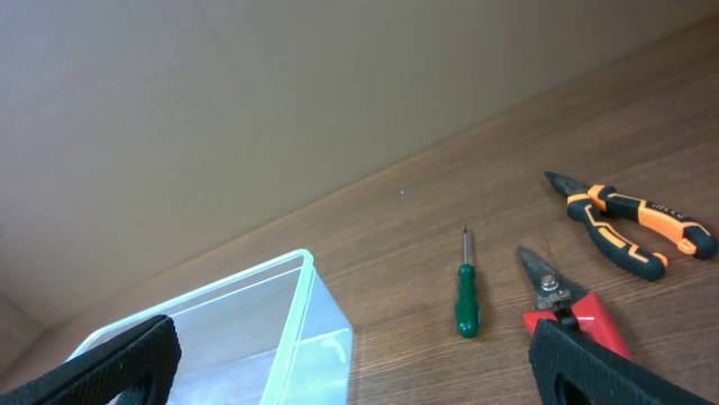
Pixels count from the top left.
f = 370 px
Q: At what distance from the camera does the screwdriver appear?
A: Approximately 0.285 m.
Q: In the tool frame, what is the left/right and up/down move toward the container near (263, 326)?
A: Move 0.097 m left and 0.202 m down.
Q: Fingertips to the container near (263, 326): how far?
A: Distance is 0.310 m.
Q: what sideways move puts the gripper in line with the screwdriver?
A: I'd say 0.087 m right.
